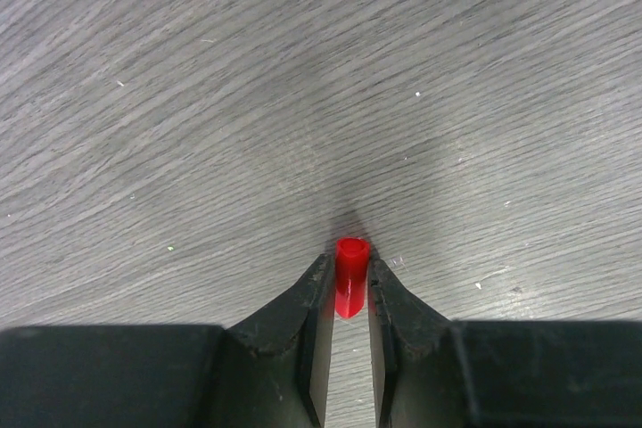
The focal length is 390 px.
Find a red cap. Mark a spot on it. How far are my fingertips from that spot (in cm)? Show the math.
Where the fingertips would meet: at (349, 262), depth ≈ 14.9 cm
Red cap: at (352, 247), depth ≈ 14.0 cm
Forward = object depth − fingertip depth = 14.0 − 14.9 = -0.9 cm
Right of the fingertips ≈ 0.1 cm
Down from the fingertips ≈ -0.7 cm
Total distance = √(forward² + right² + down²) = √((-0.9)² + 0.1² + (-0.7)²) = 1.1 cm
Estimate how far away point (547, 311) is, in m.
0.15
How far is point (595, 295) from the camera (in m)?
0.15
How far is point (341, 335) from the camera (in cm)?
17.2
